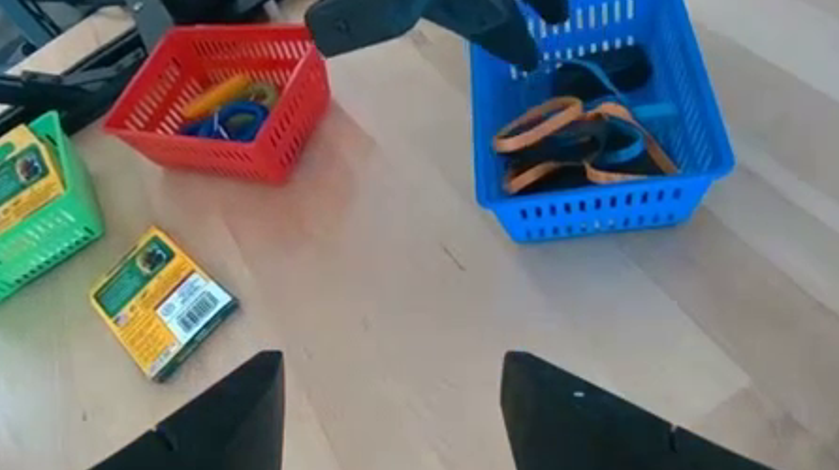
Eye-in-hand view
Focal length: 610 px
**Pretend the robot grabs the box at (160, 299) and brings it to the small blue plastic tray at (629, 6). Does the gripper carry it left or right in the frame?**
Right

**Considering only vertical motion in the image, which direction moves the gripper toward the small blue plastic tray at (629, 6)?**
Up

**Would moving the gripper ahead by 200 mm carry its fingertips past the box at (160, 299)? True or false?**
False

